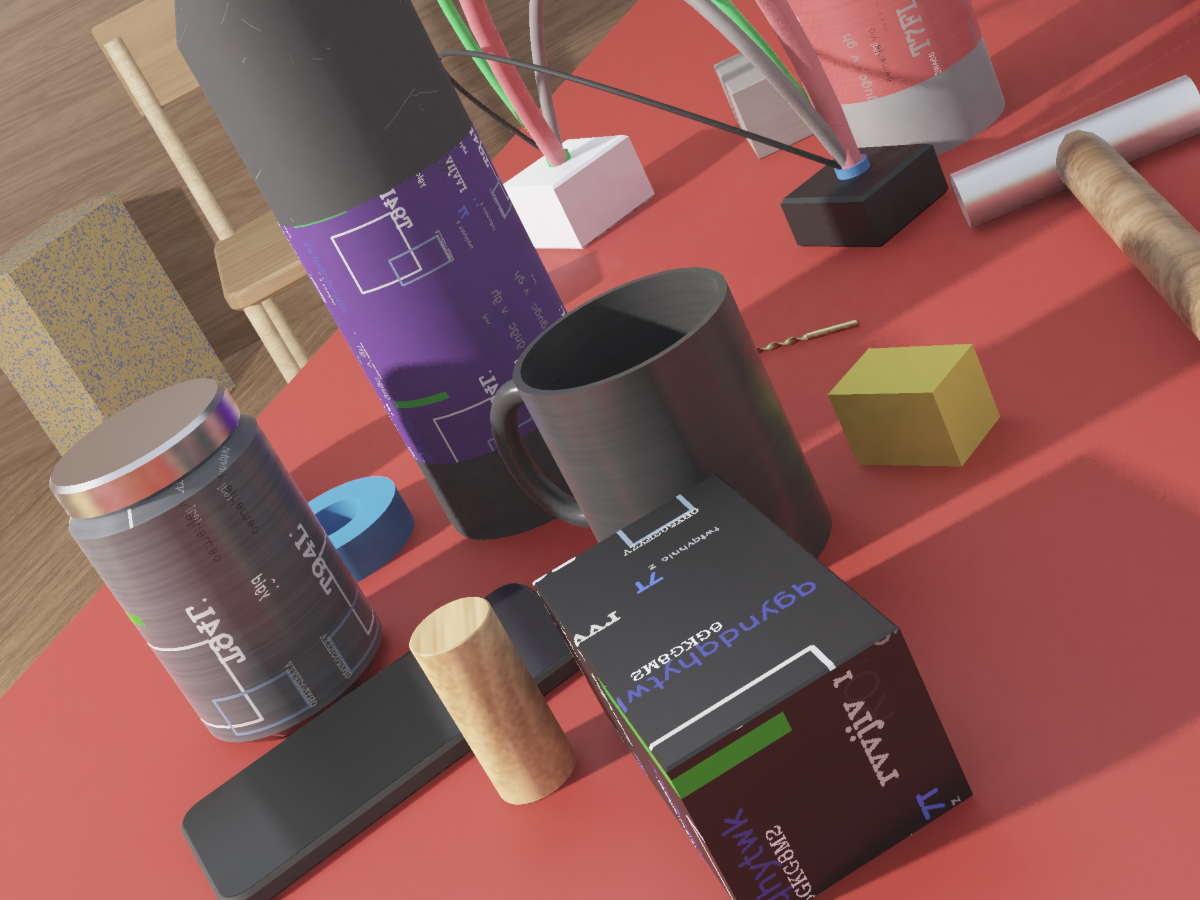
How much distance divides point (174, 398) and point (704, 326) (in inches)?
8.46

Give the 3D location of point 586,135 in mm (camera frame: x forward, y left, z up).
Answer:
(1165, 10, 233)

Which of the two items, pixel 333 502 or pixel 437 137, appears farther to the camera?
pixel 333 502

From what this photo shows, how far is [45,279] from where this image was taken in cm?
310.9

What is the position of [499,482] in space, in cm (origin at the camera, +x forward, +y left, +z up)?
(65.1, 4.2, -1.3)

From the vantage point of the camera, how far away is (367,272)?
2.000 feet

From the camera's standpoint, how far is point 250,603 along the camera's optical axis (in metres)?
0.57

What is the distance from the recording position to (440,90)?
1.991 feet

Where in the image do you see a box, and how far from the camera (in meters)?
(755, 693), 0.394 meters

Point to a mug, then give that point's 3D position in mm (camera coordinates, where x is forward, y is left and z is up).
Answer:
(656, 410), at (504, -18, 13)

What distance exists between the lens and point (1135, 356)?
0.57 m

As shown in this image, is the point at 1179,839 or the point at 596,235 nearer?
the point at 1179,839

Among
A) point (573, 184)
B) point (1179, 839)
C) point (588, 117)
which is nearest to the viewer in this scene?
point (1179, 839)

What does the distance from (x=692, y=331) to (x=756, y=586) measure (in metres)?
0.10

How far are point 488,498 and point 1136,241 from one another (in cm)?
27.6

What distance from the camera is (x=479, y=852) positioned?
0.49 meters

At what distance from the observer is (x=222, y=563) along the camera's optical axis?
1.859 feet

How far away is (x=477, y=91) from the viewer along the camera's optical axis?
3.71 m

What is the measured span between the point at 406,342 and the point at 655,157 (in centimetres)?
45.8
